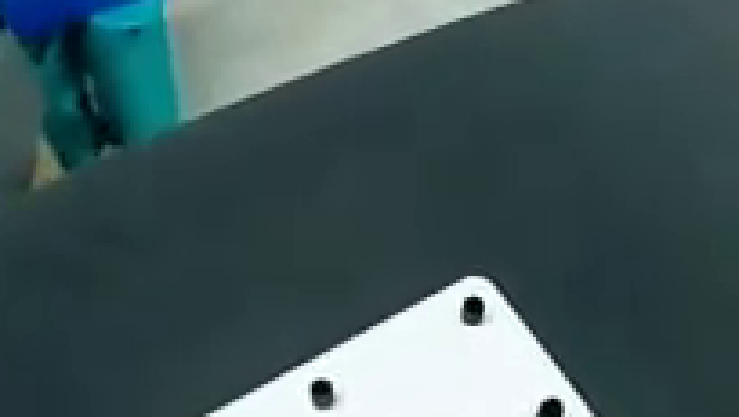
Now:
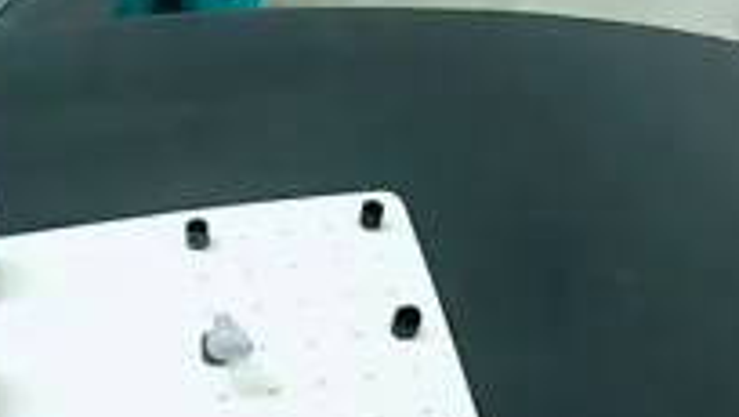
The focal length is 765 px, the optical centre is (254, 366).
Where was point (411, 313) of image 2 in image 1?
[552, 405]
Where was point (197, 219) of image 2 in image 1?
[315, 378]
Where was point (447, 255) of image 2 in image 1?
[552, 326]
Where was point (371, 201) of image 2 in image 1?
[466, 296]
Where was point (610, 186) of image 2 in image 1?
[654, 182]
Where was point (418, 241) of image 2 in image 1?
[523, 322]
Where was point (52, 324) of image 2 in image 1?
out of view
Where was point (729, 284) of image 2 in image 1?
out of view
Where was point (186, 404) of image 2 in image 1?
out of view
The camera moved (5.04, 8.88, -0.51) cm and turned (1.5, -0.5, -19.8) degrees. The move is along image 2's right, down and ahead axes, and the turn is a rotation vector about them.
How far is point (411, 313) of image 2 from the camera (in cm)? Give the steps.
Match in image 1: (552, 405)
Lens distortion: too large to triangulate
Depth by eye ≈ 31.5 cm
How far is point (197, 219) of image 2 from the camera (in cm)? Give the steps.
Match in image 1: (315, 378)
Lens distortion: small
Corrected for the turn = (315, 378) rotated by (-1.5, 0.5, 19.8) degrees = (311, 419)
Disparity in y = 419 - 219 = 200 px
Pixels from centre = 419 - 366 = 53 px
Depth = (focal length * move down - pixels from centre * move ahead) / disparity = (765 * 8.88 - 53 * (-0.51)) / 200 = (6793.2 - (-27.03)) / 200 = 6820.23 / 200 = 34.1 cm
